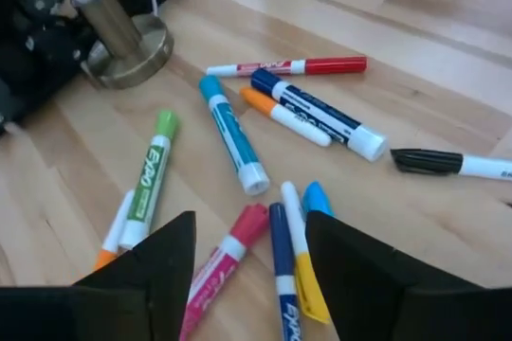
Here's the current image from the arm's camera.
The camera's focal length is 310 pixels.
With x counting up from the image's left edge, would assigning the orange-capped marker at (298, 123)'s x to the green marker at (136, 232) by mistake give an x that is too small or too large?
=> too large
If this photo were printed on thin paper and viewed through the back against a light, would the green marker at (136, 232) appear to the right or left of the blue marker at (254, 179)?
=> right
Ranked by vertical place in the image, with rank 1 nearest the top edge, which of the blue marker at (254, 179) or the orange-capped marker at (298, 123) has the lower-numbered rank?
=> the orange-capped marker
